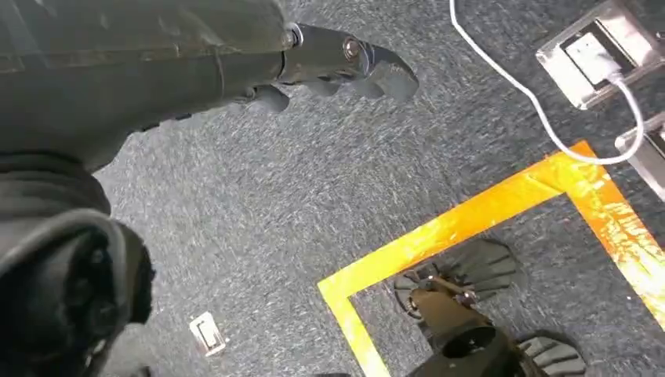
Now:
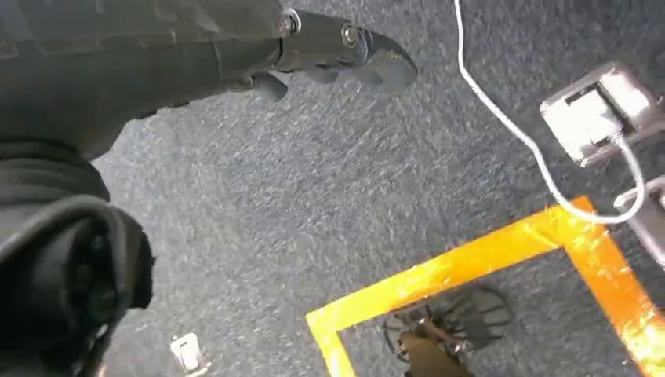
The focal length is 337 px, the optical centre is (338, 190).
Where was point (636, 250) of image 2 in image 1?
[637, 189]
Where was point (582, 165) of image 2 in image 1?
[581, 109]
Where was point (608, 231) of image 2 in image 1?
[609, 173]
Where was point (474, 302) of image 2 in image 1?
[480, 255]
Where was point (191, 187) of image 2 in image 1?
[192, 170]
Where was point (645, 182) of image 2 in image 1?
[645, 120]
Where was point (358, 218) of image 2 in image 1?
[361, 185]
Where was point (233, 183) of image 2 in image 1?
[233, 162]
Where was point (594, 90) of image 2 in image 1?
[589, 32]
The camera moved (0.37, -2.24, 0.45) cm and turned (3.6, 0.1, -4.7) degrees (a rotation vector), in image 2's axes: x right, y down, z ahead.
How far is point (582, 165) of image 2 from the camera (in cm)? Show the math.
In image 1: (581, 109)
Lens distortion: small
Corrected for the turn = (581, 109) rotated by (-3.6, -0.1, 4.7) degrees = (582, 151)
Parallax in y = 151 - 165 = -14 px
Pixels from centre = 151 - 190 = -39 px
Depth = (focal length * move down - pixels from centre * move ahead) / parallax = (337 * (-2.24) - (-39) * 0.45) / (-14) = (-754.88 - (-17.55)) / (-14) = -737.33 / (-14) = 52.7 cm
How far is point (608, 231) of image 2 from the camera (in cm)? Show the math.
In image 1: (609, 173)
Lens distortion: small
Corrected for the turn = (609, 173) rotated by (-3.6, -0.1, 4.7) degrees = (608, 216)
Parallax in y = 216 - 231 = -15 px
Pixels from centre = 216 - 190 = 26 px
Depth = (focal length * move down - pixels from centre * move ahead) / parallax = (337 * (-2.24) - 26 * 0.45) / (-15) = (-754.88 - 11.7) / (-15) = -766.58 / (-15) = 51.1 cm
